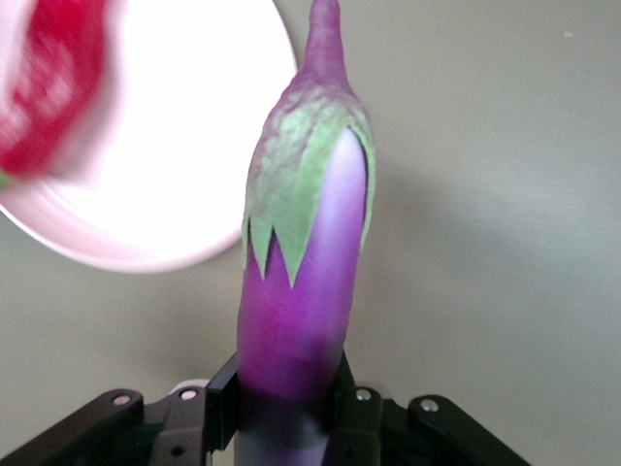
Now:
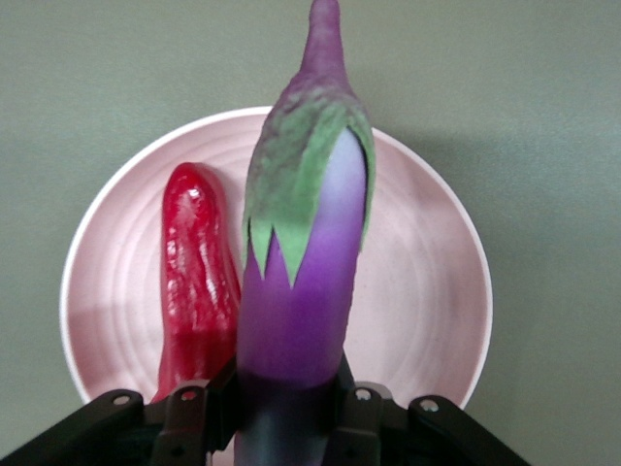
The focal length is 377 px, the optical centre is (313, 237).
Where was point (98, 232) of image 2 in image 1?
out of view
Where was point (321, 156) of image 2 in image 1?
moved
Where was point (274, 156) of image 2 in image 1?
moved
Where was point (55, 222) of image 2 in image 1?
out of view
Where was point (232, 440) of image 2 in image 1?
moved
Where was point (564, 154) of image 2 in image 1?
[405, 63]
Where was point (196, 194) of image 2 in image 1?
out of view
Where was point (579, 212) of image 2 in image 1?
[403, 118]
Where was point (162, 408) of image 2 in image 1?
on the gripper
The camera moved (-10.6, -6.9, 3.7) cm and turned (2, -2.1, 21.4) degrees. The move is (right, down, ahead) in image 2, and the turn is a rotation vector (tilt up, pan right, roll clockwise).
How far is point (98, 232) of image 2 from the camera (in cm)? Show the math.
Match in image 1: out of view, so can't triangulate
Estimated depth ≈ 16.8 cm
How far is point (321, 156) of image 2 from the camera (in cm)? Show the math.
Match in image 1: it moved, so can't triangulate
Estimated depth ≈ 8.5 cm
